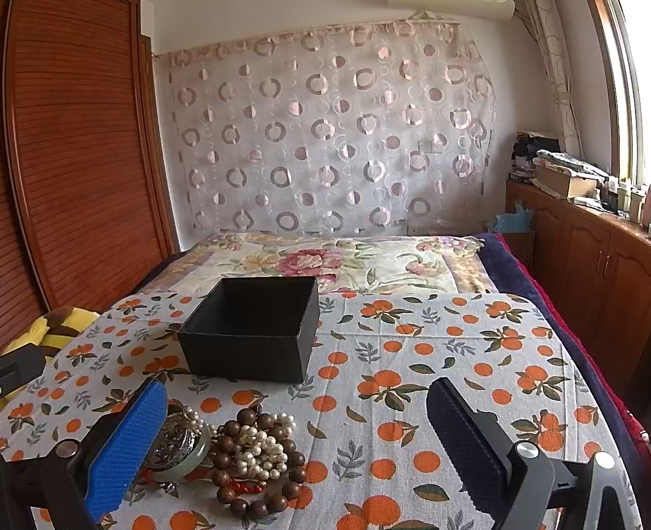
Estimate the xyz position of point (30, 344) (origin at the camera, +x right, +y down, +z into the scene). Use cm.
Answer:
(-14.9, 3.7, 10.7)

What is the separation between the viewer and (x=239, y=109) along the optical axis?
1.994 m

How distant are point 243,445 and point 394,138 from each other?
2102mm

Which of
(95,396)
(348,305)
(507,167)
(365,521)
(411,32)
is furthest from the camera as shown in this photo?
(507,167)

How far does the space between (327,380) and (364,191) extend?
77.72 inches

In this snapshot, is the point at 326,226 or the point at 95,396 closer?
the point at 95,396

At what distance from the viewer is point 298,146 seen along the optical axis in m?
2.071

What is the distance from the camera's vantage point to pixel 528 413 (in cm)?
22.7

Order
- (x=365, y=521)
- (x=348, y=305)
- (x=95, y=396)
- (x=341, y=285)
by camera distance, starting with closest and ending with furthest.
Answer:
(x=365, y=521)
(x=95, y=396)
(x=348, y=305)
(x=341, y=285)

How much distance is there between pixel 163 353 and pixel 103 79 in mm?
1202

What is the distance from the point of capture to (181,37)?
1790 millimetres

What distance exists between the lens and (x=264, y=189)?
2206 mm

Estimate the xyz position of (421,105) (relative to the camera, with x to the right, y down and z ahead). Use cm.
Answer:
(65.1, -105.4, 187.1)

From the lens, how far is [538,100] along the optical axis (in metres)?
1.701

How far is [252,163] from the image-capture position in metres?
2.142

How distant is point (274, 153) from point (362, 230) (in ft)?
2.667

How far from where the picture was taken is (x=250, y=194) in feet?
7.310

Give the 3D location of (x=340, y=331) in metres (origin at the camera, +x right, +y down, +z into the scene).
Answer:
(0.018, 0.079, 0.376)

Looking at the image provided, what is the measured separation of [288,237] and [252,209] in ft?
2.686

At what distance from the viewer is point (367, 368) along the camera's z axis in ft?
1.023

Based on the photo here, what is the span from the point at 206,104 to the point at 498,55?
210.1 cm

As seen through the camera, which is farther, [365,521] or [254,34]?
[254,34]

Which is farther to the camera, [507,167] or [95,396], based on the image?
[507,167]
